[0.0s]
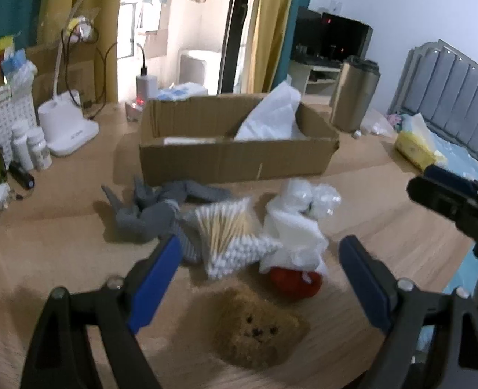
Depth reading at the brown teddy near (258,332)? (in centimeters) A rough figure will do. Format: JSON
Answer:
{"value_cm": 14}
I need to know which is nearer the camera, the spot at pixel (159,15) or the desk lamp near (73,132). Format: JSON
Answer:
{"value": "desk lamp near (73,132)"}
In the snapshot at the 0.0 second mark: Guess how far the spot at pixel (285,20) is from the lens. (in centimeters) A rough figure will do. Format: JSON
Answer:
{"value_cm": 84}
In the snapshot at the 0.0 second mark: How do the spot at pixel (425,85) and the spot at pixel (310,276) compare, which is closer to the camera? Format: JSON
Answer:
{"value": "spot at pixel (310,276)"}
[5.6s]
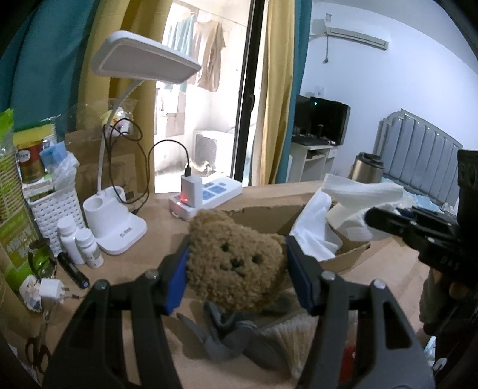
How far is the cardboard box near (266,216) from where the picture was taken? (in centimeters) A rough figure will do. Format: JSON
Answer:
{"value_cm": 31}
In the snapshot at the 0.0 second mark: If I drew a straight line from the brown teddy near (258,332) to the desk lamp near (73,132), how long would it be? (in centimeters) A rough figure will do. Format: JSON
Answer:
{"value_cm": 41}
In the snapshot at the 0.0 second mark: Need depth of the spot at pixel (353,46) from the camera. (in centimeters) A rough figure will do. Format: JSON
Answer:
{"value_cm": 136}
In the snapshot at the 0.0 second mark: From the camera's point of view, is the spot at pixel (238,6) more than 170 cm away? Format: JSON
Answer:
{"value": false}
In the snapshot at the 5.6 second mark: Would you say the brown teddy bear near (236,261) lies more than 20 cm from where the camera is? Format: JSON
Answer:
{"value": false}
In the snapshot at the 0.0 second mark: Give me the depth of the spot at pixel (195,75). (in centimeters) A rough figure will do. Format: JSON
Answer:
{"value_cm": 220}
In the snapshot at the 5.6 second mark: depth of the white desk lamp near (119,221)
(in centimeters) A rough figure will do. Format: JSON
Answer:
{"value_cm": 28}
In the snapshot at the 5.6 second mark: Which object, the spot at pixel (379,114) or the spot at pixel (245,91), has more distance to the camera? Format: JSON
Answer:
{"value": "spot at pixel (379,114)"}
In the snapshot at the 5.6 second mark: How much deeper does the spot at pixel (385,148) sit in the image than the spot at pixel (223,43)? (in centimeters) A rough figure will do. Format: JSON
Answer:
{"value_cm": 28}
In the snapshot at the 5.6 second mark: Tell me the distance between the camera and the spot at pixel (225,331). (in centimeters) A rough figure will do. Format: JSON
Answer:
{"value_cm": 16}
